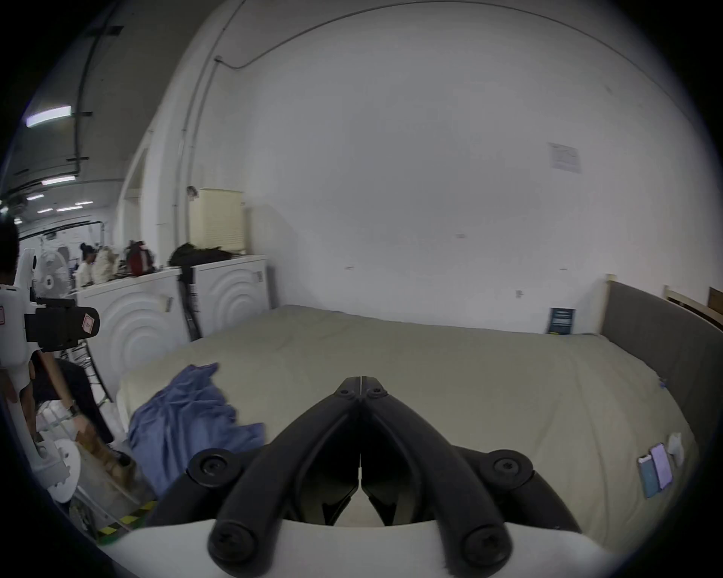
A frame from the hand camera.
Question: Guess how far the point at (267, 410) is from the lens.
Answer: 46.3 cm.

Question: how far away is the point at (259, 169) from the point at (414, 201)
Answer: 127.4 cm.

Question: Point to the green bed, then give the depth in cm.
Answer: (449, 371), 63.5 cm

